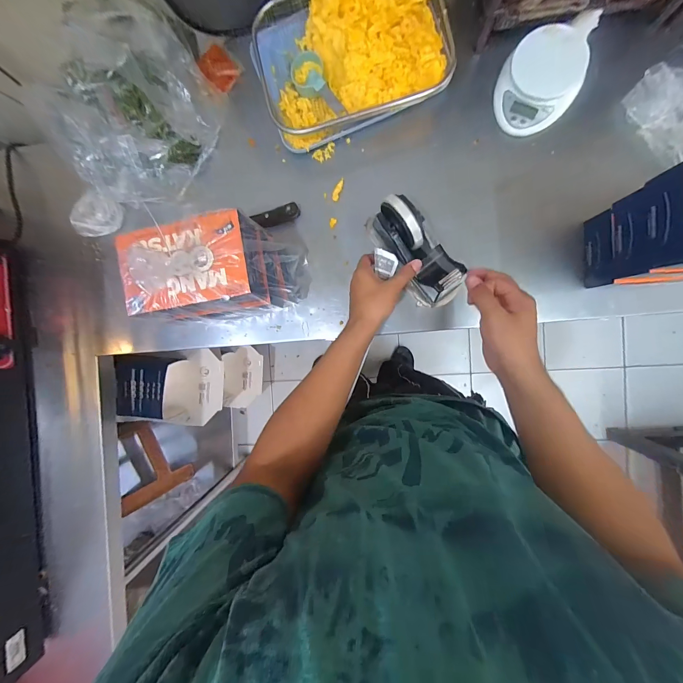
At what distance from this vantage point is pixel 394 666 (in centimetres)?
14.8

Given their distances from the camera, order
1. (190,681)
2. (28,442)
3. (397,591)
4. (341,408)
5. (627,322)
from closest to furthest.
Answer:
(190,681)
(397,591)
(341,408)
(28,442)
(627,322)

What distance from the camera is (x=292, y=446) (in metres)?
0.350

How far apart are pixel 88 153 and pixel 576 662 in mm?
823

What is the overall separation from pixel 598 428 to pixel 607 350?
34.7 centimetres

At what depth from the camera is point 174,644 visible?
160 mm

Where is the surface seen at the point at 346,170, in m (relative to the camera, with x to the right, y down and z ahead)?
(0.009, -0.302, 0.546)

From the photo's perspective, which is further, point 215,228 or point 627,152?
point 627,152

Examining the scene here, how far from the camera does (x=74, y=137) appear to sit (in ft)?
1.724

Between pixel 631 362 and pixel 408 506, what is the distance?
162.4cm

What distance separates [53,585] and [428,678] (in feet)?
3.299

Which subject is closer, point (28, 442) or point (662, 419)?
point (28, 442)

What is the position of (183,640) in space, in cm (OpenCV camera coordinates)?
(-8.2, 15.6, 16.1)

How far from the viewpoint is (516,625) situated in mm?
167

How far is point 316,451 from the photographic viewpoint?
14.16 inches

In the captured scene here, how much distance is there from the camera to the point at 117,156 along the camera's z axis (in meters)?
0.541

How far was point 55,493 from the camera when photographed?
0.710 meters

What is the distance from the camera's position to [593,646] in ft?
0.519

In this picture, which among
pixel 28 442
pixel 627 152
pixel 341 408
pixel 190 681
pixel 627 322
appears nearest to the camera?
pixel 190 681

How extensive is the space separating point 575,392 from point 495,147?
1.289 metres

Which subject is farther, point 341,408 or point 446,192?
point 446,192

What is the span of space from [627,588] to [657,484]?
1.616 meters

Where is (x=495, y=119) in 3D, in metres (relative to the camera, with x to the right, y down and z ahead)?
(0.257, -0.371, 0.517)
